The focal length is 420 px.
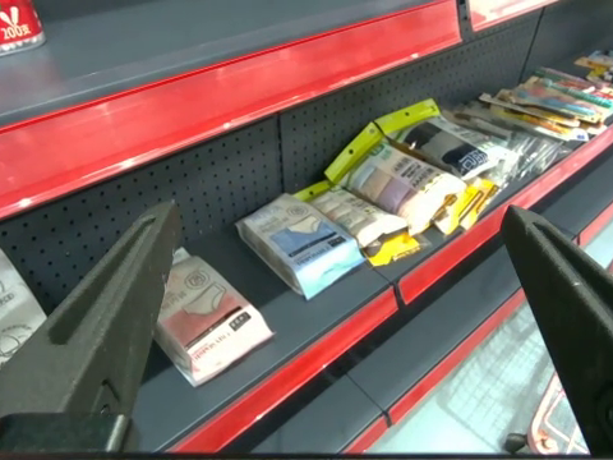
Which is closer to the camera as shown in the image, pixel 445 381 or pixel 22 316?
pixel 22 316

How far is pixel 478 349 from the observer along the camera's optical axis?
115.7cm

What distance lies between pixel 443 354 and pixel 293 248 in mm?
581

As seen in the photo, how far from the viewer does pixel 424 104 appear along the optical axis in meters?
0.895

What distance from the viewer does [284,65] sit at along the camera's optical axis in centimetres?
29.0

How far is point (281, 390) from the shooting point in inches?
22.48

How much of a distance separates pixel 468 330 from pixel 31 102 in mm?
1071

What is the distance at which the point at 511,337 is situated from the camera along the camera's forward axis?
3.872 feet

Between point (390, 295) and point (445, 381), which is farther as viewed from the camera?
point (445, 381)

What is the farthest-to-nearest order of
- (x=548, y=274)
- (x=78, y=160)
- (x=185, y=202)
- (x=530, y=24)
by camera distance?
(x=530, y=24) > (x=185, y=202) > (x=78, y=160) > (x=548, y=274)

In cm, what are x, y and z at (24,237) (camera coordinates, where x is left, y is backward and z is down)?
(39.4, -58.7, 1.0)

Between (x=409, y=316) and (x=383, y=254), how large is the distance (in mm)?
447

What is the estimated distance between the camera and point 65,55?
26.4 centimetres

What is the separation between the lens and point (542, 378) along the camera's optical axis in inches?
43.45

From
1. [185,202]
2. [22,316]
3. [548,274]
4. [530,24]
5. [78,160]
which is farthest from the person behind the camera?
[530,24]

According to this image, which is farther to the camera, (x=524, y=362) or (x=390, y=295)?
(x=524, y=362)

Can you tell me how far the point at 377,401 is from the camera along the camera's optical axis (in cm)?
95.1

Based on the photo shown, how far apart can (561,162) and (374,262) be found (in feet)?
1.747

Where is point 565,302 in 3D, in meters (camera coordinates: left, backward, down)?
(-0.062, -0.098, 0.017)

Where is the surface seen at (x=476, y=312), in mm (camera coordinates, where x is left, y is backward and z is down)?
(-457, -1105, 221)

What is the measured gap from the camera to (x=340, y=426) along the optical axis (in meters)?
0.919

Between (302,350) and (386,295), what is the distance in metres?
0.168

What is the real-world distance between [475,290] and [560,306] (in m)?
1.136
